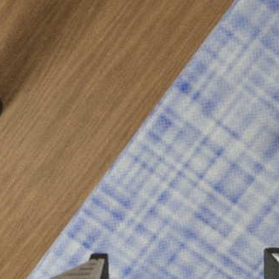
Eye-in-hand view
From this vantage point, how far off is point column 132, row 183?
about 0.207 m

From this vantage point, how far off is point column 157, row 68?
about 1.000 m

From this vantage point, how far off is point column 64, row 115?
about 1.013 m

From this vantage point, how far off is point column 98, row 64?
about 0.995 m

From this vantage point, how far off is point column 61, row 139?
about 1.022 m

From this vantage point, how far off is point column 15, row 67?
about 0.991 m

